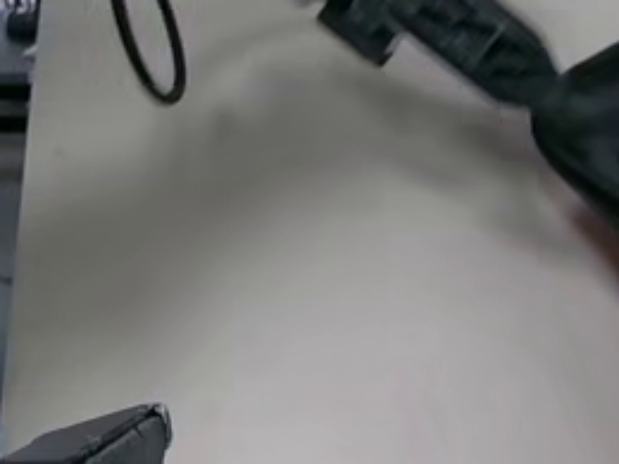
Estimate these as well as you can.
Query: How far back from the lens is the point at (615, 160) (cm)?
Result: Estimated at 36 cm.
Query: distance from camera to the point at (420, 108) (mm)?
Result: It's roughly 437 mm from the lens.
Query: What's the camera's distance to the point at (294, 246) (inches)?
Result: It's roughly 14 in from the lens.
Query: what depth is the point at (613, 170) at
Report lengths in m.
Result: 0.36 m.
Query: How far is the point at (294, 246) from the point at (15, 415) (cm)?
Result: Estimated: 12 cm.
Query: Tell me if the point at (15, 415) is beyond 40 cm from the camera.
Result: no
